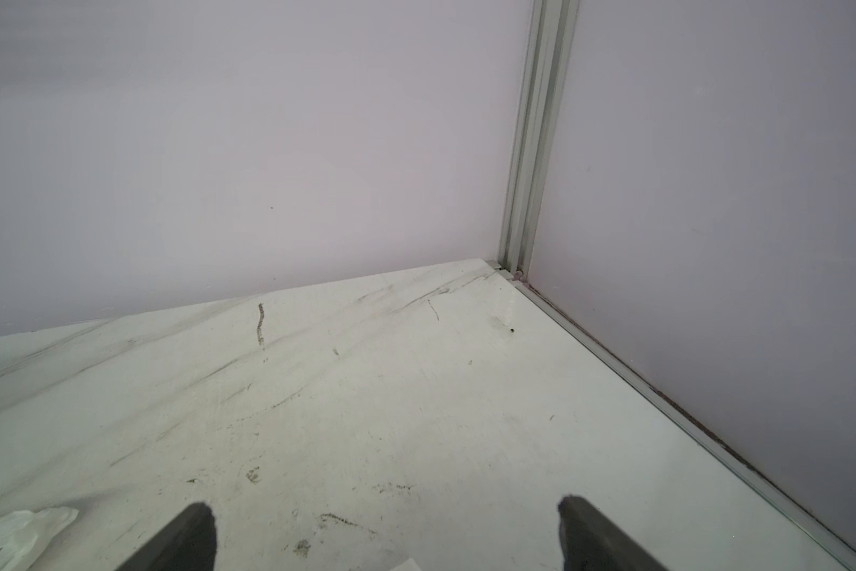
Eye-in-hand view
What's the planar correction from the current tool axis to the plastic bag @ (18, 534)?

left: 197 mm / down: 104 mm

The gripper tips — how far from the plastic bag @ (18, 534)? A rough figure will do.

232 mm

